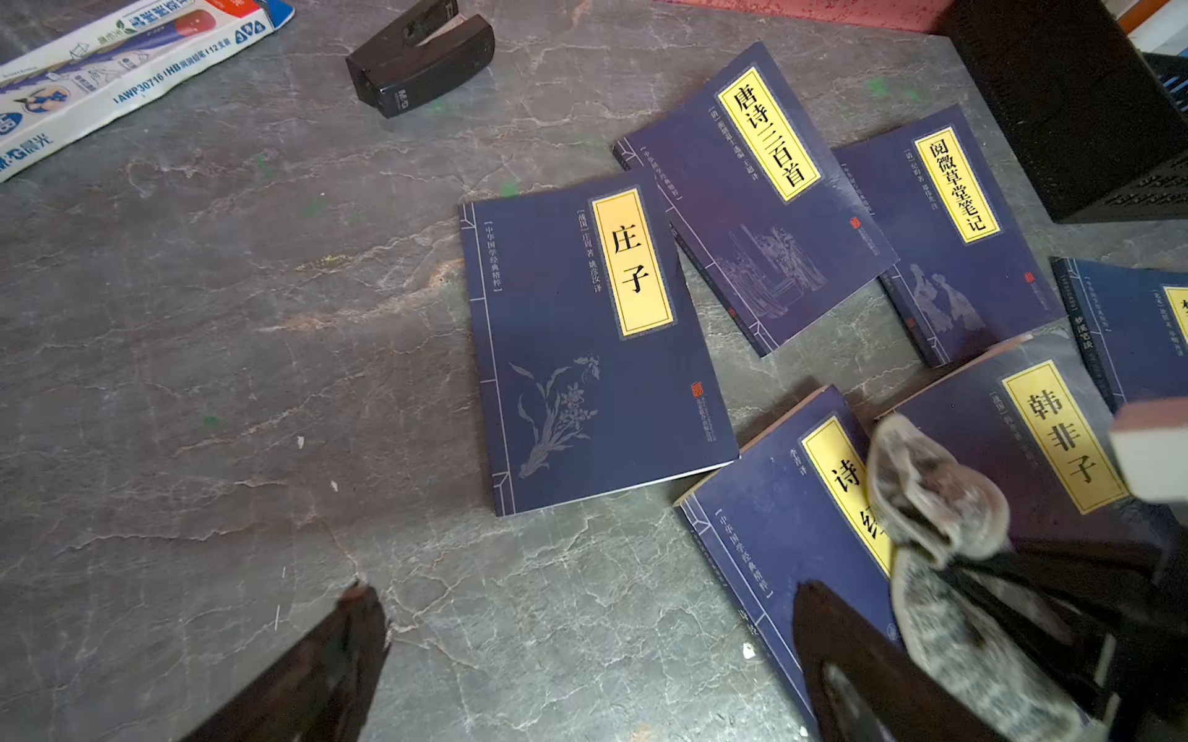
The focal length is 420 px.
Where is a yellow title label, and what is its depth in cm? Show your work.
Location: (748, 101)
Edge pixels: (735, 80), (803, 190)
Size in the image = √((803 - 735)² + (190 - 80)²) = 129 px
Physical size ≈ 9.3 cm
Depth = focal length · physical size / size in the image = 420 · 9.3 / 129 = 30.3 cm
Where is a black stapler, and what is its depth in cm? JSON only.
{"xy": [406, 70], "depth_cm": 28.1}
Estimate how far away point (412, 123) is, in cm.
29.9
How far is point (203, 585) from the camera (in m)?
0.194
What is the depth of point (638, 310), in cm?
25.1
